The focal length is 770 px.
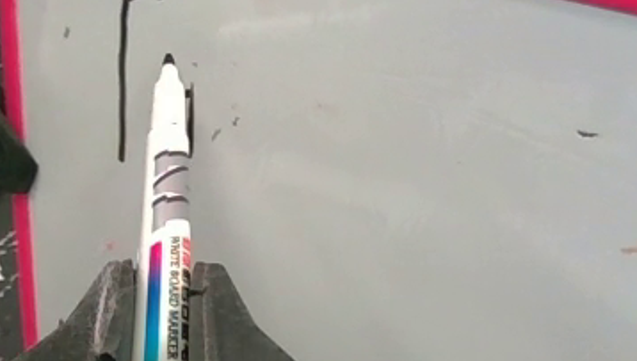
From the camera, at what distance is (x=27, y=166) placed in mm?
240

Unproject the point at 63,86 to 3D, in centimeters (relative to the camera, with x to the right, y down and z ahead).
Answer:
(-7.8, -2.9, 22.6)

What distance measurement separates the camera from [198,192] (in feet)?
0.762

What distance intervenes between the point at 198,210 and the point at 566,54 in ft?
0.369

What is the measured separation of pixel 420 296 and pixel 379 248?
0.062 feet

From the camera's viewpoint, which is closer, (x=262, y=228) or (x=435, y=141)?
(x=435, y=141)

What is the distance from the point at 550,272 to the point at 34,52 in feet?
0.521

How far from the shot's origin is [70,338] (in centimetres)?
9.7

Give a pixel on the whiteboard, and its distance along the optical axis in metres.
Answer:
(554, 201), 0.203 metres

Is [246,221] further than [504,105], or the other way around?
[246,221]

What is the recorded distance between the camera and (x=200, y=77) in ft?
0.697

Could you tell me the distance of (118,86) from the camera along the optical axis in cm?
22.1

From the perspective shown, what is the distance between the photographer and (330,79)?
203 mm

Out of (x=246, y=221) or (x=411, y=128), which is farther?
(x=246, y=221)

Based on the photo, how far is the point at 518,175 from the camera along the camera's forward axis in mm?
202

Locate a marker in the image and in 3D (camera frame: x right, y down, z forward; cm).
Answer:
(168, 155), at (-3.3, -0.5, 16.7)

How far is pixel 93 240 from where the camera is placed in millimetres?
254

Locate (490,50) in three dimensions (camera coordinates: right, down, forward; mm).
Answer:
(39, -30, 188)
